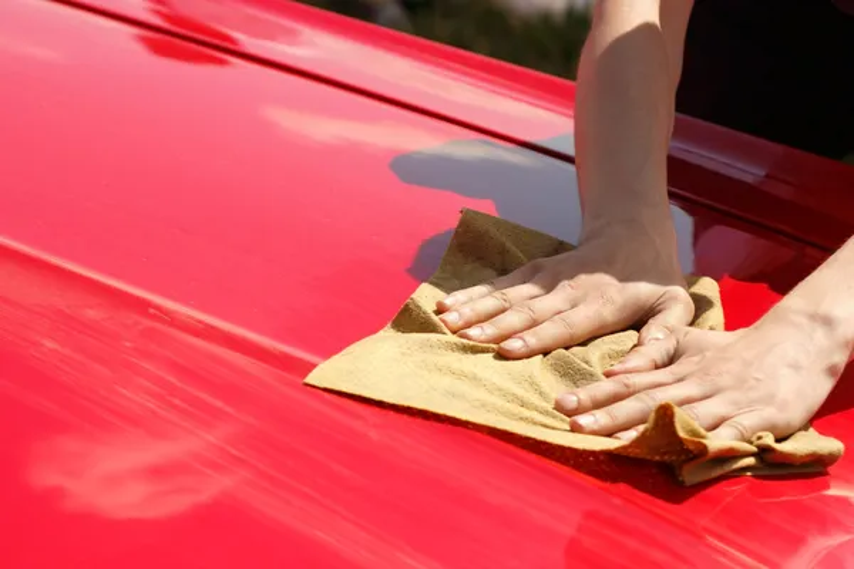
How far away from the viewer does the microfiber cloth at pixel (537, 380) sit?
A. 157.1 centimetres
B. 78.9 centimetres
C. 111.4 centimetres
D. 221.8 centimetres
C.
